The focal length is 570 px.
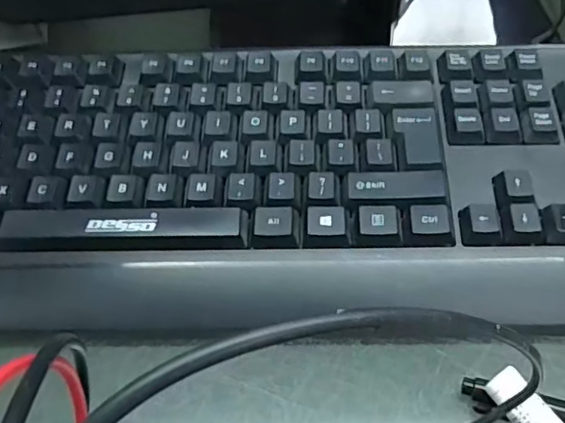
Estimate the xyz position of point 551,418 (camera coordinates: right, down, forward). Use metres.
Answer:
(0.105, 0.080, 0.214)

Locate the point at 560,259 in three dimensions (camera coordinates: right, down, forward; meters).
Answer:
(0.128, 0.022, 0.255)

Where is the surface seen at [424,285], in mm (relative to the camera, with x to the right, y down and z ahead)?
(66, 34, 261)

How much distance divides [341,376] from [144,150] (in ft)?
0.482

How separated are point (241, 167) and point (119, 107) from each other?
77 mm

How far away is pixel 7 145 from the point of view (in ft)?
0.990

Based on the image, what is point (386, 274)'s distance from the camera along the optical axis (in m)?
0.261

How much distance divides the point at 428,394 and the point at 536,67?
186 mm

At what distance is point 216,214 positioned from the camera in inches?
10.73

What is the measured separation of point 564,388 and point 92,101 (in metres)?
0.270

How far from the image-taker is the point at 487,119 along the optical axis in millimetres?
289

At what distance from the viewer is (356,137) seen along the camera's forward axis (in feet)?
0.942

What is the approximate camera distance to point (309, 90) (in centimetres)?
30.6

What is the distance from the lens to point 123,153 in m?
0.295

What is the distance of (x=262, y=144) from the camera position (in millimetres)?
290

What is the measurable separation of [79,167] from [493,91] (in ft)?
0.709

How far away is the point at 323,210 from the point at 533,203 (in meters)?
0.100

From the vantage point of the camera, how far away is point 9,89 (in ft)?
1.054
